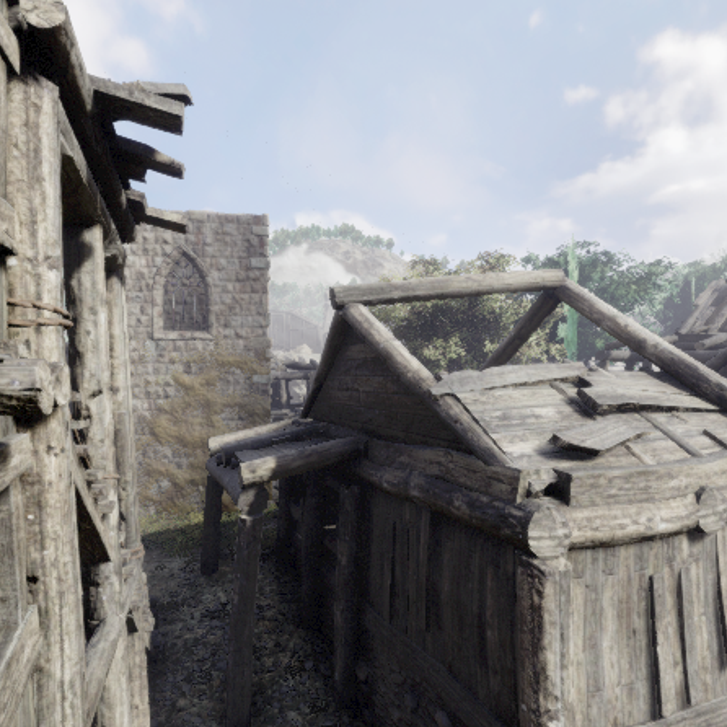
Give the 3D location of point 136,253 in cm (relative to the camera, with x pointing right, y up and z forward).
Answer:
(-795, 380, 1796)

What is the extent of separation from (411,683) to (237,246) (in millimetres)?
15246

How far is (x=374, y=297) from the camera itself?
9.90 metres

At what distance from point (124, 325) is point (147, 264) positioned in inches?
426

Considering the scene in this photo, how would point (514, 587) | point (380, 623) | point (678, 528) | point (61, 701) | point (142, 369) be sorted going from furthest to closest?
point (142, 369) > point (380, 623) > point (678, 528) > point (514, 587) > point (61, 701)

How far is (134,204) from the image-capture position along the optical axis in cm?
737

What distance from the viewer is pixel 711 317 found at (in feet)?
89.2

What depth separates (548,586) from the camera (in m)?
5.38

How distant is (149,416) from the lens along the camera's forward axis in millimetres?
17794

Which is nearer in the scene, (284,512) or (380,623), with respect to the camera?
(380,623)

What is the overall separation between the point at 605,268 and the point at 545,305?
26.3 meters

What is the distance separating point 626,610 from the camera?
19.9 feet

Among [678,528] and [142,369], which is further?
[142,369]

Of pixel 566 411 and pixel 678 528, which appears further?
pixel 566 411

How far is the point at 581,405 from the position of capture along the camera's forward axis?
7552 mm

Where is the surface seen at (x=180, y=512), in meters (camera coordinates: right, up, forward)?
(-6.47, -5.26, 17.87)

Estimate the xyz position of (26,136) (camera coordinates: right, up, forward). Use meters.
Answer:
(-2.53, 1.70, 3.87)

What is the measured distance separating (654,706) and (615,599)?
139 centimetres

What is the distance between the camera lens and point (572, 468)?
6.17 metres

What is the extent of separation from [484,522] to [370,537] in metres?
3.59

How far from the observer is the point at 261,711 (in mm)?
9243

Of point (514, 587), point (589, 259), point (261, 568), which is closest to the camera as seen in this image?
point (514, 587)

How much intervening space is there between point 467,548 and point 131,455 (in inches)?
213
